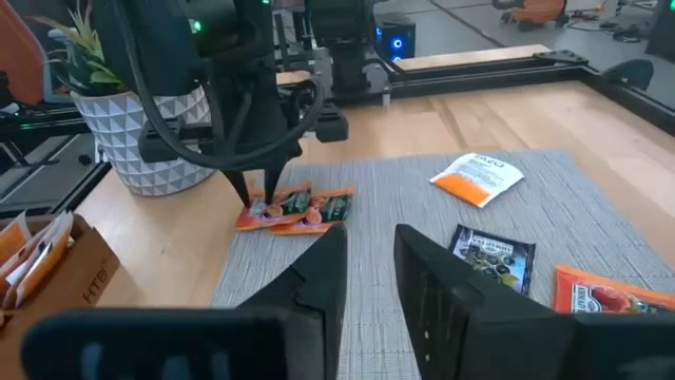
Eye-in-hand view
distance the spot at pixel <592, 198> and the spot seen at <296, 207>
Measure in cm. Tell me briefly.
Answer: About 28.9 cm, straight-line.
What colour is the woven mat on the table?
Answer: The woven mat is grey.
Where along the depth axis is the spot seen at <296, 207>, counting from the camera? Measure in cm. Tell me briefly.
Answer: Around 35.3 cm.
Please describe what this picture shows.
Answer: The picture shows black robotic grippers over a wooden table, with several small packets on a grey mat, a box of packets to the left and a potted plant behind it.
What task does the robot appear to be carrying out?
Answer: Picking up or sorting small packets.
